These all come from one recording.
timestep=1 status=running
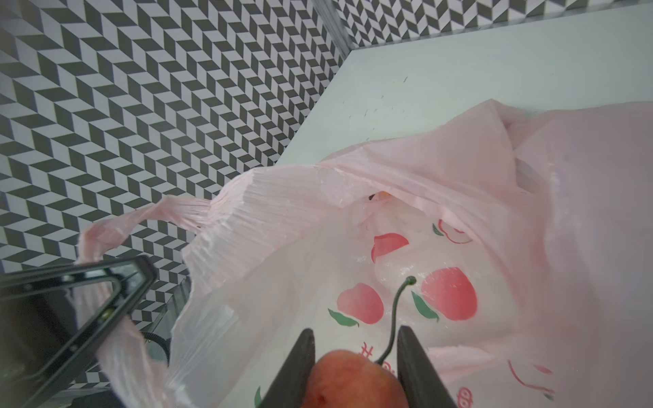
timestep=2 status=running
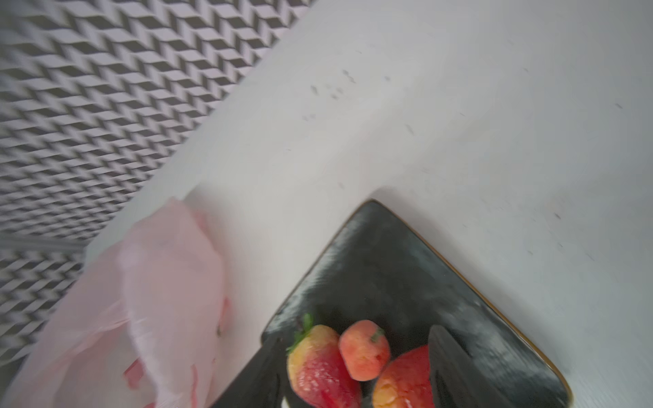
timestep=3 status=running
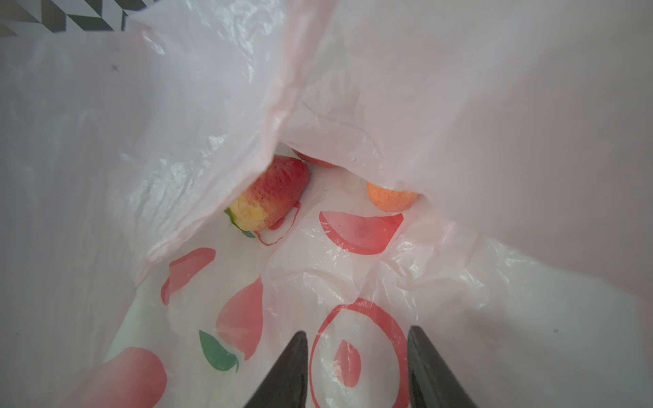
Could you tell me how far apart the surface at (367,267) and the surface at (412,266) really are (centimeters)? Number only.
2.6
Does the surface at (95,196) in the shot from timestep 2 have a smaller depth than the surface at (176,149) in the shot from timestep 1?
no
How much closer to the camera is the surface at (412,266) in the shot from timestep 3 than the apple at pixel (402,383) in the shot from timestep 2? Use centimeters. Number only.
2.6
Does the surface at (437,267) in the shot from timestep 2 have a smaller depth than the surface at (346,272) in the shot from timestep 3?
no
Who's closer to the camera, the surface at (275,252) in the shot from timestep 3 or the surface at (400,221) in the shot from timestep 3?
surface at (400,221) in the shot from timestep 3
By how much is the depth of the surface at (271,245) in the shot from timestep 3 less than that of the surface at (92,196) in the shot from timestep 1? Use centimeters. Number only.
24.5
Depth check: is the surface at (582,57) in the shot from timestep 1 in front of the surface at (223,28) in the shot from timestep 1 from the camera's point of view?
yes
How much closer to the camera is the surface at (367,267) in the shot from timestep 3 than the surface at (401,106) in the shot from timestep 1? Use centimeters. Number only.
25.5
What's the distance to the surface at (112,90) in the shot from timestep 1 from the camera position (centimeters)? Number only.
39.1
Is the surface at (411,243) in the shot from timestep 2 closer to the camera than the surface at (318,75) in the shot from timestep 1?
yes
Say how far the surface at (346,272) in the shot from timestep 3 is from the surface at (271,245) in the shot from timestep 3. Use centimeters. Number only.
6.2
